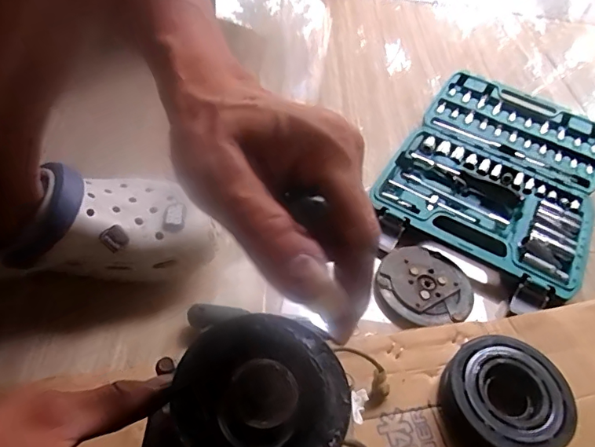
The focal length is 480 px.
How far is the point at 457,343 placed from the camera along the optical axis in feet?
1.518

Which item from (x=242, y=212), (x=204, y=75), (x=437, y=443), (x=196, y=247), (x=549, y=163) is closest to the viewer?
(x=242, y=212)

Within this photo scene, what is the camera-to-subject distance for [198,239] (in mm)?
450

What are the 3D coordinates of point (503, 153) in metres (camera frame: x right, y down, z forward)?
(0.277, -0.093, 0.655)

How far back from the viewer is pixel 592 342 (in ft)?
1.521

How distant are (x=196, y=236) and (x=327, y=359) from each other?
0.788 ft

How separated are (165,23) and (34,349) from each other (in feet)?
1.057

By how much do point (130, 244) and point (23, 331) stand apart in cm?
12.8

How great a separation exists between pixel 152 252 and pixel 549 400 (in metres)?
0.360

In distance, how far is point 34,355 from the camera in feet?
1.368

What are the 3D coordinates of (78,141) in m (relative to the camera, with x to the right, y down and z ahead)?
(-0.291, -0.108, 0.637)

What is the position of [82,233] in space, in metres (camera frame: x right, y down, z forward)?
(-0.188, 0.009, 0.416)

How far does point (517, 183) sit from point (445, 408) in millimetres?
335

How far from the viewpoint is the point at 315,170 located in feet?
0.612

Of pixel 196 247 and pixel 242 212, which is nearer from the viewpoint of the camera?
pixel 242 212

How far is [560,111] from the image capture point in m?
0.740

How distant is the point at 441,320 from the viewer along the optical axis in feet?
1.567

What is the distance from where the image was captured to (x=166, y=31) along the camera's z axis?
0.245 metres

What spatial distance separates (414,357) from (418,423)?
0.202ft

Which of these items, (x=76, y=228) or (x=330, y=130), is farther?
(x=76, y=228)

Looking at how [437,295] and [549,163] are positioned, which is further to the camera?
[549,163]

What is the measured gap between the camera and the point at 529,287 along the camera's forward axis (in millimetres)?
512

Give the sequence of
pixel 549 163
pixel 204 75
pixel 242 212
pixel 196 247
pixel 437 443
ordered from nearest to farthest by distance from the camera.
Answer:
pixel 242 212 < pixel 204 75 < pixel 437 443 < pixel 196 247 < pixel 549 163
